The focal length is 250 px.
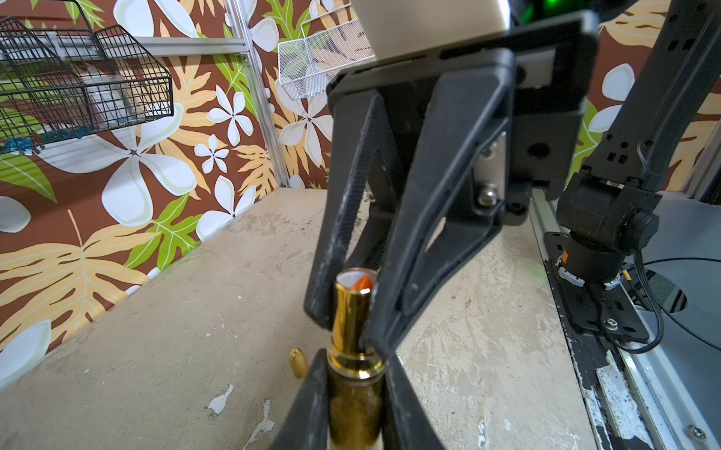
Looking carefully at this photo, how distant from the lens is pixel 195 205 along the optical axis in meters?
0.638

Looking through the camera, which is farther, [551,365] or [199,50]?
[199,50]

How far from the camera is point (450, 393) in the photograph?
10.92 inches

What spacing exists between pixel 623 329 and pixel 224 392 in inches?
19.11

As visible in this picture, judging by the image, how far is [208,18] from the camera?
0.630 meters

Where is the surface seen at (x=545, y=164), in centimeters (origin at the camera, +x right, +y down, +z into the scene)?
(7.1, -2.0, 9.6)

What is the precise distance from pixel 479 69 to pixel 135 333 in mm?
559

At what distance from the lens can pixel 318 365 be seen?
8.4 cm

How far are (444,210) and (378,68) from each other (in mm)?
65

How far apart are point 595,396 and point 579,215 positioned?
0.189m

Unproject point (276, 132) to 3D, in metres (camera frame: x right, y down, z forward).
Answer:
(-0.272, -0.279, 0.846)

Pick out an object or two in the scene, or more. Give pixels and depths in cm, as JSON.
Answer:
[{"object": "lipstick", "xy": [353, 311], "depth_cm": 7.1}]

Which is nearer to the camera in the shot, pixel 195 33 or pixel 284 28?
pixel 195 33

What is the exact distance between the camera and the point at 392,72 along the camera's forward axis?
0.096m

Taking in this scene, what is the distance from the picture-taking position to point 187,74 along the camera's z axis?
1.945 feet

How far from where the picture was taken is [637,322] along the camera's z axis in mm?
302

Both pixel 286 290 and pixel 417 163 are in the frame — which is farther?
pixel 286 290

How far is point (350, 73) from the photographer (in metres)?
0.112
